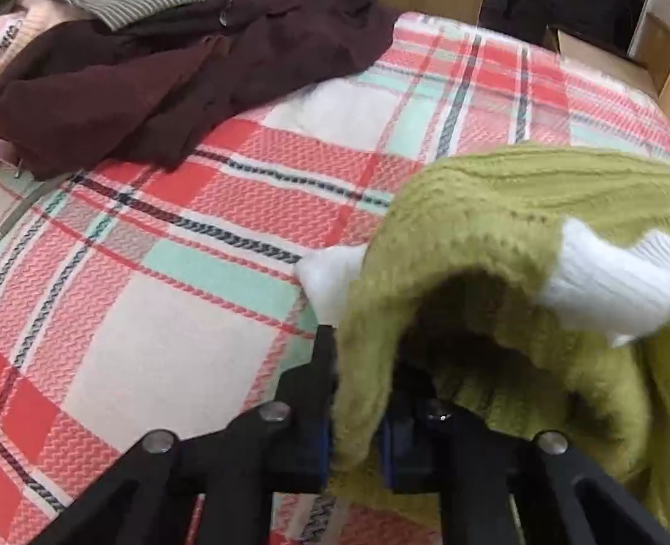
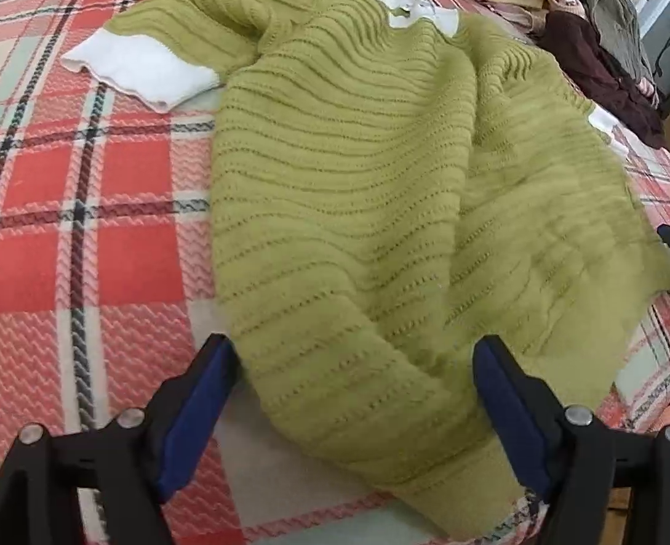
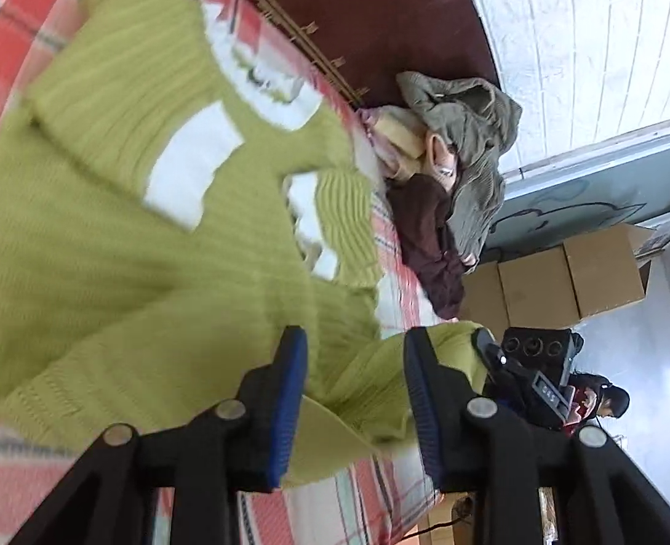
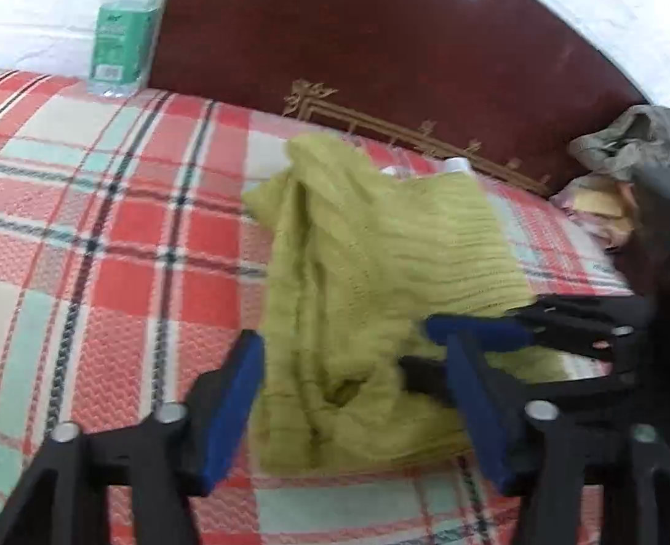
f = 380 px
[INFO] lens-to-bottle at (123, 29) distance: 26.6 cm
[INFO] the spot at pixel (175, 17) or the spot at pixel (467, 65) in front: the spot at pixel (175, 17)
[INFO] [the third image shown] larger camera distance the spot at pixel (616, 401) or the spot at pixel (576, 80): the spot at pixel (616, 401)
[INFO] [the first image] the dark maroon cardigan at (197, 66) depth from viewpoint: 20.3 cm
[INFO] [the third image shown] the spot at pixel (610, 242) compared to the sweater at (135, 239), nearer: the sweater at (135, 239)
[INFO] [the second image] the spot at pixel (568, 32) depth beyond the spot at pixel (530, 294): 22.9 cm
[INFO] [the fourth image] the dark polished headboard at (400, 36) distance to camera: 34.3 cm
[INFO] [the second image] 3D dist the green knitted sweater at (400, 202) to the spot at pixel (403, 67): 12.4 cm
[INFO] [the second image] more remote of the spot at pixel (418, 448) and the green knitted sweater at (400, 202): the green knitted sweater at (400, 202)
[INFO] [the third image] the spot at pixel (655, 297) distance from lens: 187.5 cm
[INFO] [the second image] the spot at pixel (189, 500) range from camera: 9.5 cm
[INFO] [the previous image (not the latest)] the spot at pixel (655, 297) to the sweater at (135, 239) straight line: 282.1 cm
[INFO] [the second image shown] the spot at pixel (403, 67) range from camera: 22.3 cm
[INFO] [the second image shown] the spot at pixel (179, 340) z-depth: 12.0 cm
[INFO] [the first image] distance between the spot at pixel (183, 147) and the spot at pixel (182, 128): 1.2 cm
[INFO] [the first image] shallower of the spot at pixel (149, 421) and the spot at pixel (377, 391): the spot at pixel (377, 391)
